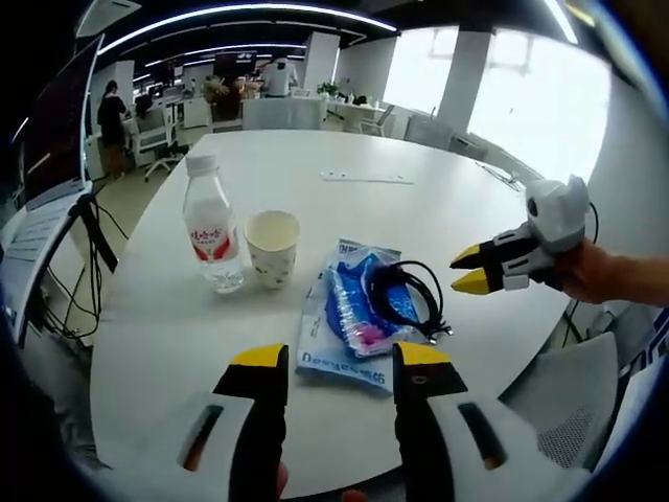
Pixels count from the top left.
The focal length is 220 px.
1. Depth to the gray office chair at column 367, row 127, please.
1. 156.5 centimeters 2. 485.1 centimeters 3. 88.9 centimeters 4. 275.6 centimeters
4. 275.6 centimeters
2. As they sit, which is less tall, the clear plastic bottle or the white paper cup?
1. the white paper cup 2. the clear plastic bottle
1. the white paper cup
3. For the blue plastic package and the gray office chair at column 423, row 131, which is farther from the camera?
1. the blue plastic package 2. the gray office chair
2. the gray office chair
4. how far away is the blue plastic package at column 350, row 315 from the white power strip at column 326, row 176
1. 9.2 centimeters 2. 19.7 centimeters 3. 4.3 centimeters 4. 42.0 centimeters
4. 42.0 centimeters
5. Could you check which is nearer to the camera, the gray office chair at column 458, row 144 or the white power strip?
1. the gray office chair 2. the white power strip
2. the white power strip
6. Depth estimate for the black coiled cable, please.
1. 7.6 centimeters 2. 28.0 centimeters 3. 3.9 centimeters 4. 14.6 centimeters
2. 28.0 centimeters
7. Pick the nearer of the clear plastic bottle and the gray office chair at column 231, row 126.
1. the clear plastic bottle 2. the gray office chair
1. the clear plastic bottle
